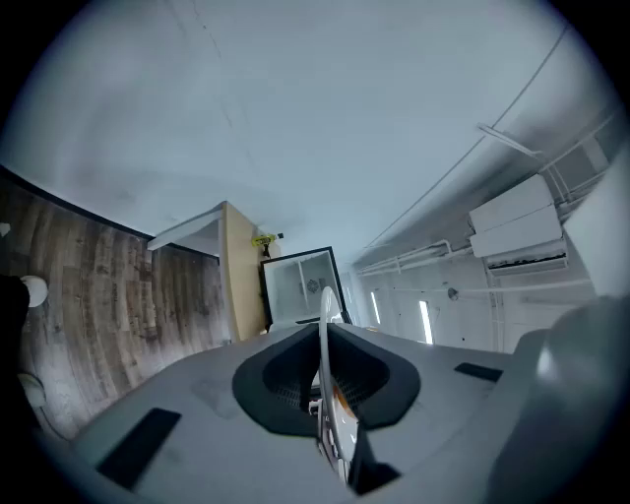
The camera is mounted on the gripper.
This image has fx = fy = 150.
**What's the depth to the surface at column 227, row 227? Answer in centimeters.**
61.7 cm.

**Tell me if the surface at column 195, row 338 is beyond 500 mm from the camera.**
yes

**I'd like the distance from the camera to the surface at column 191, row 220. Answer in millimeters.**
Around 683 mm.

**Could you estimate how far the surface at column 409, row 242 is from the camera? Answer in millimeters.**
Approximately 2818 mm.

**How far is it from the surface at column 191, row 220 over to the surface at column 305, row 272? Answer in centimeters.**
Approximately 79.5 cm.

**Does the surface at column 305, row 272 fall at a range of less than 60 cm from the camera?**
no

